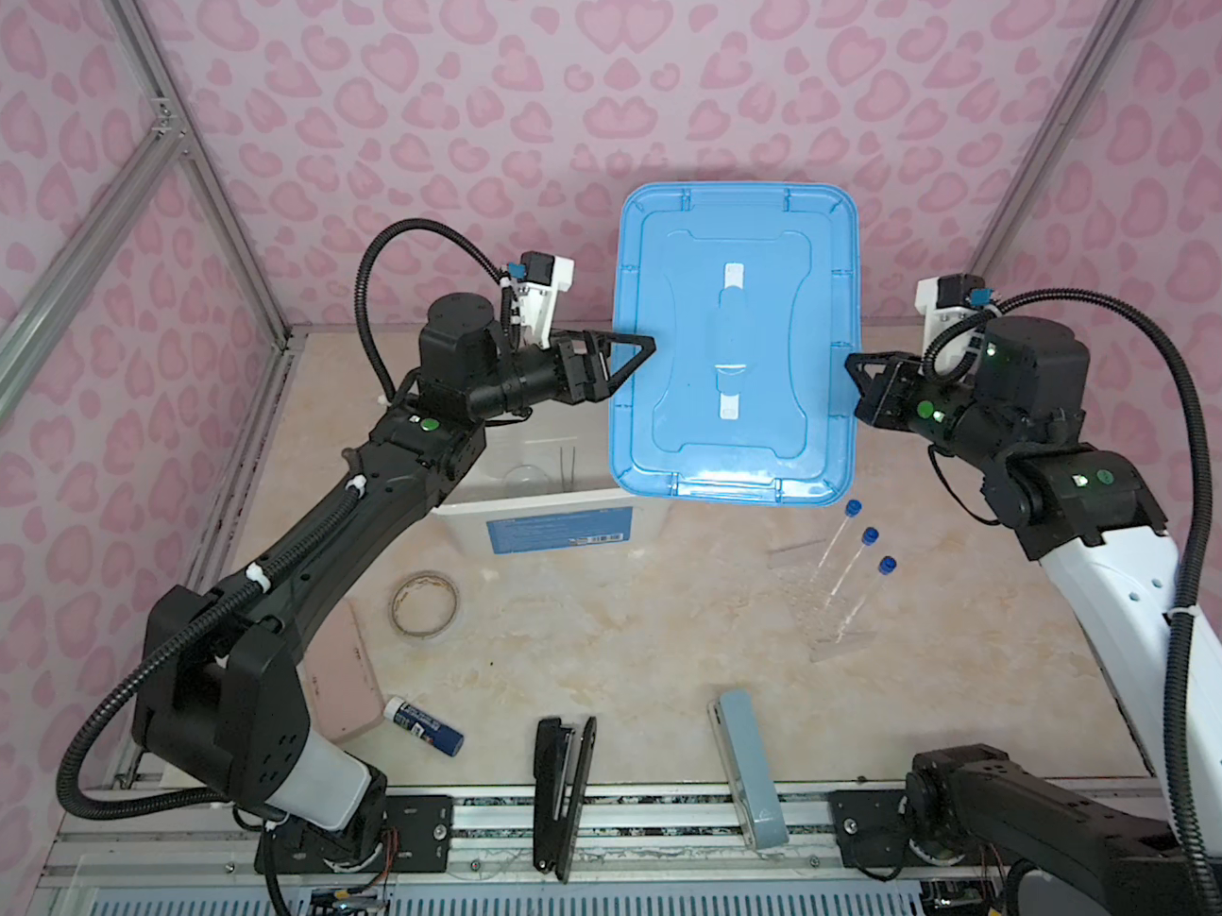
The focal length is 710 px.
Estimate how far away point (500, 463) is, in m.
1.032
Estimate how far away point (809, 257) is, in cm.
73.4
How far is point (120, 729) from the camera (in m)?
0.865
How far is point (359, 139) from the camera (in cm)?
100.0
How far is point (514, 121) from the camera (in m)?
0.987
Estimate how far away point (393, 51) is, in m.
0.911
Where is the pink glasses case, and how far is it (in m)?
(340, 671), 0.835 m
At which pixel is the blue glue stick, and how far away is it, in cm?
(397, 709), 81.1 cm
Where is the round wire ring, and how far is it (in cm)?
(424, 603), 92.1 cm
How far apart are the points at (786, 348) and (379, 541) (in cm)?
44.0
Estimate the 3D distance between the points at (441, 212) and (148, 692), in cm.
79.7
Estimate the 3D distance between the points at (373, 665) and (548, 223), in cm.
67.8
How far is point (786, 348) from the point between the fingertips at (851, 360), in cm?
6.6
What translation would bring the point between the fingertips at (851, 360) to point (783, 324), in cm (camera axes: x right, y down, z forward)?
-6.5, -3.8, 1.5
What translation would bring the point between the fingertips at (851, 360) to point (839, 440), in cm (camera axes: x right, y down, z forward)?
-1.2, 8.2, 0.1
